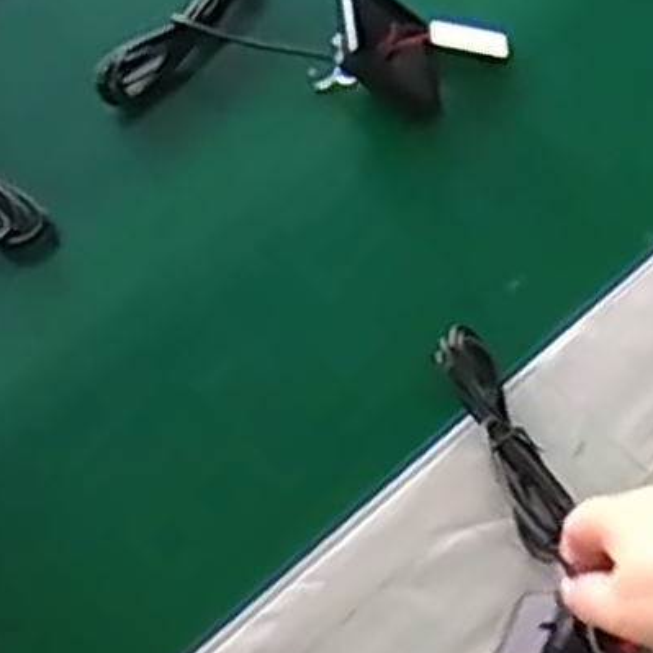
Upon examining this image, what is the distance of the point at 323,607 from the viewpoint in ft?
1.943

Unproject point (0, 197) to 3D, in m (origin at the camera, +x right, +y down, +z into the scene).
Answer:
(-0.179, -0.071, 0.705)

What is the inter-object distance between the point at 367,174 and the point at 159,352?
0.158m

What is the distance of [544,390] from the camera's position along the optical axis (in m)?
0.645

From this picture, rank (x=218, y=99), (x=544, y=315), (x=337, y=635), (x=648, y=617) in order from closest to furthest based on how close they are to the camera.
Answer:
(x=648, y=617)
(x=337, y=635)
(x=544, y=315)
(x=218, y=99)

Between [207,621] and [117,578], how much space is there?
0.179ft

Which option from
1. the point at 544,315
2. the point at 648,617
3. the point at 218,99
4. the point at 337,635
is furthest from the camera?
the point at 218,99

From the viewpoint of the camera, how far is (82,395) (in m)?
0.701

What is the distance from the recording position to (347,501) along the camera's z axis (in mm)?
682

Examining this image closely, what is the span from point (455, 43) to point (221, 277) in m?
0.195

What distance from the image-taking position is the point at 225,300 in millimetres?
704

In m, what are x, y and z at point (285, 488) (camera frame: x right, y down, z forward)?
(-0.023, 0.091, 0.688)

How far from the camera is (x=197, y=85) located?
2.491 ft

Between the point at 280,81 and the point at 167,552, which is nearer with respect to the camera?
the point at 167,552

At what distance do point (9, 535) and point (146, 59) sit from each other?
286mm

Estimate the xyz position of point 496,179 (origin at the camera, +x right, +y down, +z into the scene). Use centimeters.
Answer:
(9.8, -8.4, 71.3)

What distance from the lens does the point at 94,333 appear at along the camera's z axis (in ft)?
2.320

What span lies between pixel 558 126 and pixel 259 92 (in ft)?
0.589

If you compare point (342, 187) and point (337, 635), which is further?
point (342, 187)

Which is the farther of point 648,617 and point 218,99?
point 218,99

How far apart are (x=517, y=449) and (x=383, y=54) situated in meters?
0.256

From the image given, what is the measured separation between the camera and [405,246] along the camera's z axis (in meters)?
0.706

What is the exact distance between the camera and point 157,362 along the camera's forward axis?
704mm
